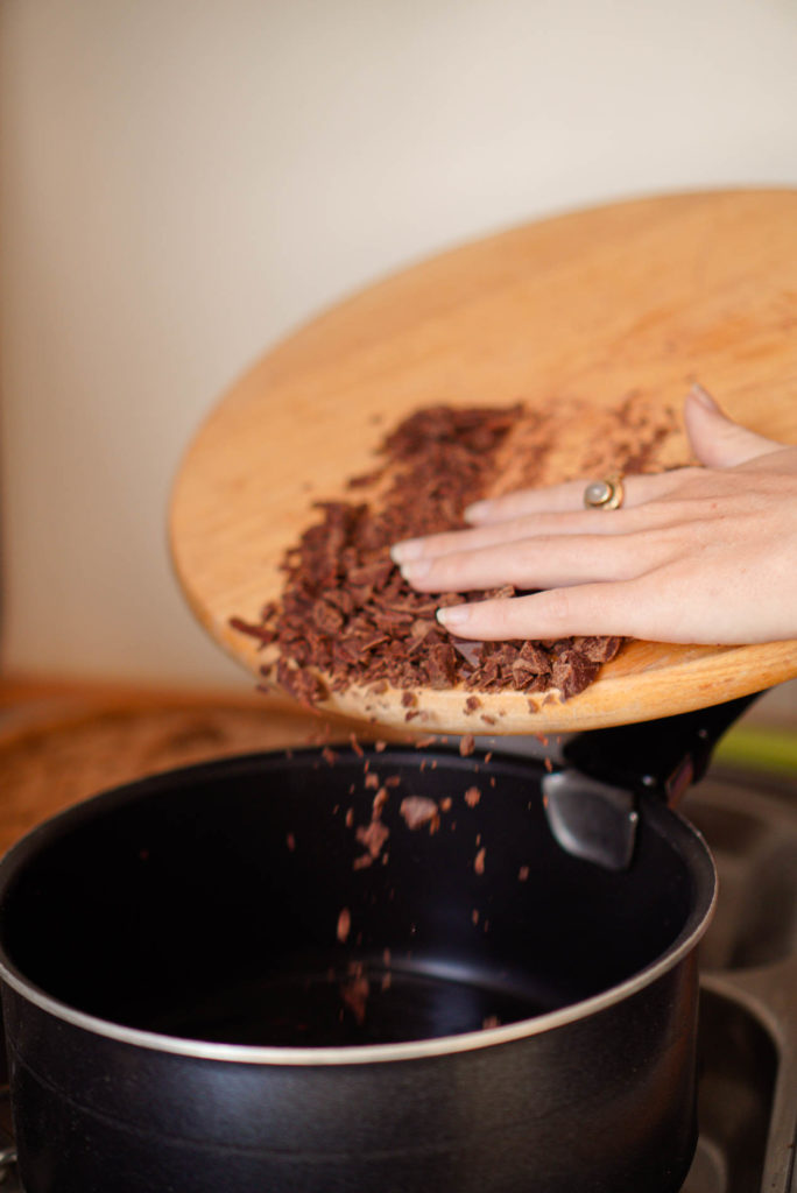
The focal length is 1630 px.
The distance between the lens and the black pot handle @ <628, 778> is 43.6 cm.
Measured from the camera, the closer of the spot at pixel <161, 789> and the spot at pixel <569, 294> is the spot at pixel <161, 789>.
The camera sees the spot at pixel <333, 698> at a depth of 42.6 cm.
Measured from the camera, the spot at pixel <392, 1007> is 47.8 cm away.
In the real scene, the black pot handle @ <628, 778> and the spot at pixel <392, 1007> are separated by 10.4 cm, point to point.
